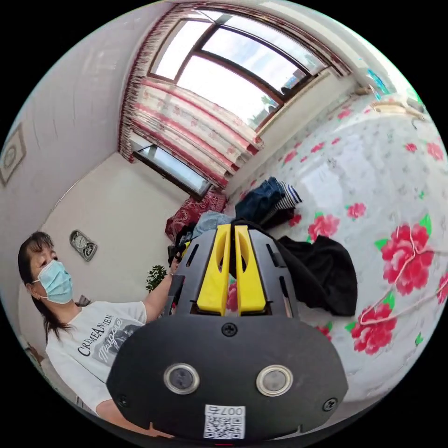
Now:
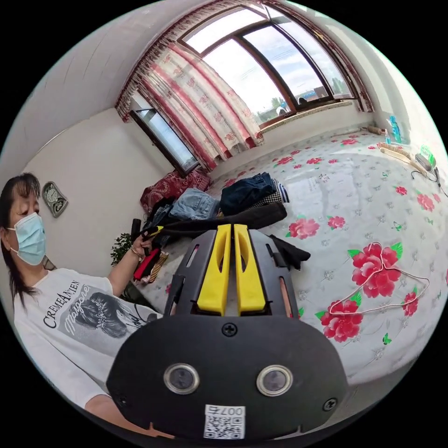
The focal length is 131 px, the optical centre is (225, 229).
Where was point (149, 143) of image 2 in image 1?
[160, 177]
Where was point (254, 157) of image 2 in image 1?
[260, 162]
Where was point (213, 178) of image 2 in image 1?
[228, 194]
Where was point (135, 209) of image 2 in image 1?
[162, 241]
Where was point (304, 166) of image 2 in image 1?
[309, 156]
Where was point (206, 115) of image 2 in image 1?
[201, 136]
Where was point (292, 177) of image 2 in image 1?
[301, 172]
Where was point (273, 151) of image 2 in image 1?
[276, 150]
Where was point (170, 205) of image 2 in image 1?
[191, 232]
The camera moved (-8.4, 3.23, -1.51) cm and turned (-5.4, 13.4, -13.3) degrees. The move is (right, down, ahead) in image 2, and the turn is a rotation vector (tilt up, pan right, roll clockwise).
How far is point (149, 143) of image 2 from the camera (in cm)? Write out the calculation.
Same point in image 1: (160, 177)
Lens distortion: too large to triangulate
Depth ≈ 192.7 cm
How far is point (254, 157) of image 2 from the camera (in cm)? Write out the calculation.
Same point in image 1: (260, 162)
Lens distortion: too large to triangulate
Depth ≈ 170.2 cm
